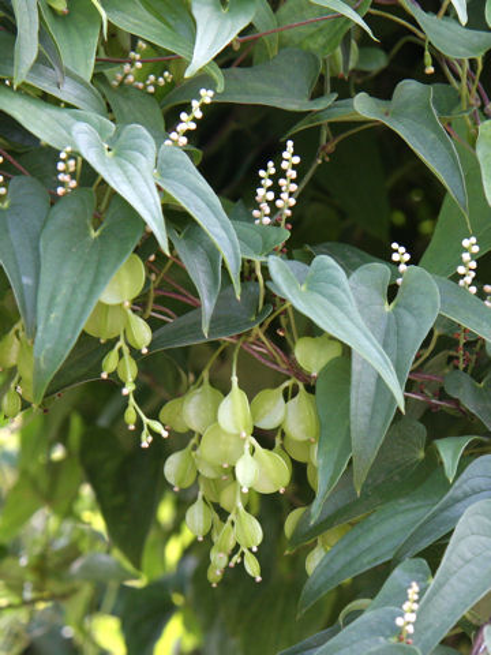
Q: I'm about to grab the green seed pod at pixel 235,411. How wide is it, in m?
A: approximately 0.011 m
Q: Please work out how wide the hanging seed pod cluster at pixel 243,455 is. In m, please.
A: approximately 0.063 m
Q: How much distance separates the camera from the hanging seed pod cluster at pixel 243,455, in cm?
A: approximately 51.6 cm
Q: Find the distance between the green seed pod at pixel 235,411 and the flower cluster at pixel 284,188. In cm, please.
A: approximately 8.3 cm
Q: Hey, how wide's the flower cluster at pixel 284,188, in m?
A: approximately 0.014 m
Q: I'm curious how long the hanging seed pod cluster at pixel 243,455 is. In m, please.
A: approximately 0.094 m
